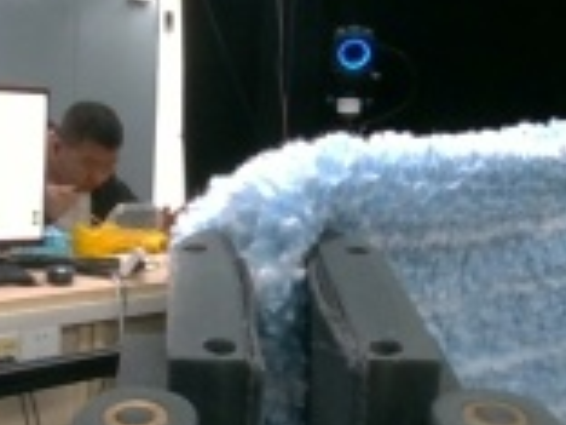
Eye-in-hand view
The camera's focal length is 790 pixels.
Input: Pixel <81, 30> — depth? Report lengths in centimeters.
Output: around 457.5 cm
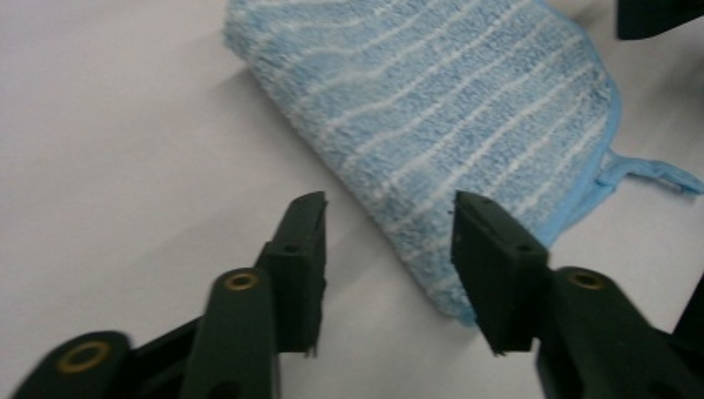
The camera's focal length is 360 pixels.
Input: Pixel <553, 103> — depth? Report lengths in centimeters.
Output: around 19.1 cm
